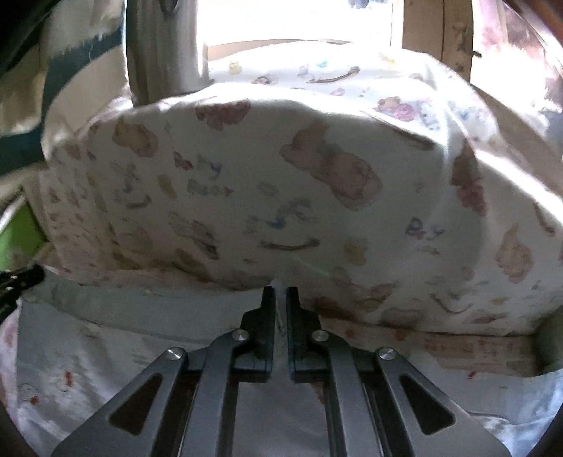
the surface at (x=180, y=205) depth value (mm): 114
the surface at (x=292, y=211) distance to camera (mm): 97
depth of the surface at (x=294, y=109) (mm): 68
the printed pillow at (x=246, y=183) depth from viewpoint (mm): 93
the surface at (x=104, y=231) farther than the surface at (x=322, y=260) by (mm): 52
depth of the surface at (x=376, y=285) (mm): 110
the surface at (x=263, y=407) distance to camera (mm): 97
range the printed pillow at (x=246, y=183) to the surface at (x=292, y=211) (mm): 24
